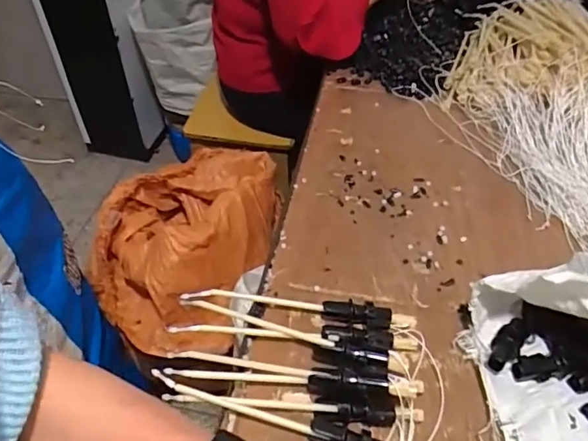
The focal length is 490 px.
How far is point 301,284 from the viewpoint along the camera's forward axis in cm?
51.8

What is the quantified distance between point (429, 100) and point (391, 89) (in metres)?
0.061

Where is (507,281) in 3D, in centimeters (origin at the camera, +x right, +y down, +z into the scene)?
(19.3, 5.5, 44.7)

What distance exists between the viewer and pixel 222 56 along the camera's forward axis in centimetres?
98.9

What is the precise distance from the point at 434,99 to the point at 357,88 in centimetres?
12.0

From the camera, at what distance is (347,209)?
599mm

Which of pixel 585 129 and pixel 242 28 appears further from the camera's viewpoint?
pixel 242 28

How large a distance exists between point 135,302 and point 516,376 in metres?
0.638

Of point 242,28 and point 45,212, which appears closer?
point 45,212

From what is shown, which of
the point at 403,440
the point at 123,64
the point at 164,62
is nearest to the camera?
the point at 403,440

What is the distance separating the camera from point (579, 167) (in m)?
0.630

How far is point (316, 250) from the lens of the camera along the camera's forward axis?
1.812ft

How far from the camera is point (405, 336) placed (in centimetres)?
46.9

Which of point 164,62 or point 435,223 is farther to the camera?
point 164,62

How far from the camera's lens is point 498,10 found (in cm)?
85.9

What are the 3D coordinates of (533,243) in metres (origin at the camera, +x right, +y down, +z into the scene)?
(0.271, 0.026, 0.560)

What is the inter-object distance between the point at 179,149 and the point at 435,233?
1061 mm

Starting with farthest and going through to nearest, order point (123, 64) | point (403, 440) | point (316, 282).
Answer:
point (123, 64)
point (316, 282)
point (403, 440)

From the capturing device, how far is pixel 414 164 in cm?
64.9

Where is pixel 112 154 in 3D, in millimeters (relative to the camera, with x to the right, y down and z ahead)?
(-624, -226, 1686)

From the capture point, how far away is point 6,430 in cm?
27.8

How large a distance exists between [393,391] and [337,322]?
94mm

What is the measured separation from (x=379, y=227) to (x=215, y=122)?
28.37 inches
